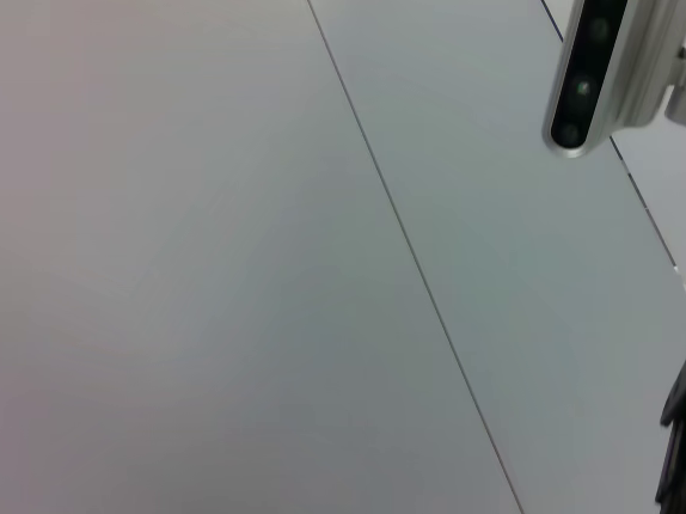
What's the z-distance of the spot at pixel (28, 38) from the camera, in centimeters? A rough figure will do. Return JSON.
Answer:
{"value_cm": 44}
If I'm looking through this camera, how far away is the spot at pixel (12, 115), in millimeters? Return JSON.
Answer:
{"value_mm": 424}
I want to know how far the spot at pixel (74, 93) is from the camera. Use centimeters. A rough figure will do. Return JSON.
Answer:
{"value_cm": 45}
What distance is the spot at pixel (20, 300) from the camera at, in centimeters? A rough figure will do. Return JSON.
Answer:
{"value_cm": 40}
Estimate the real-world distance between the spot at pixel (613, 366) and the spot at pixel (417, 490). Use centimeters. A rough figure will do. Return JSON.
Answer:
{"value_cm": 25}
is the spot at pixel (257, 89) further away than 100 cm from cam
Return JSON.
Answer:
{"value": false}
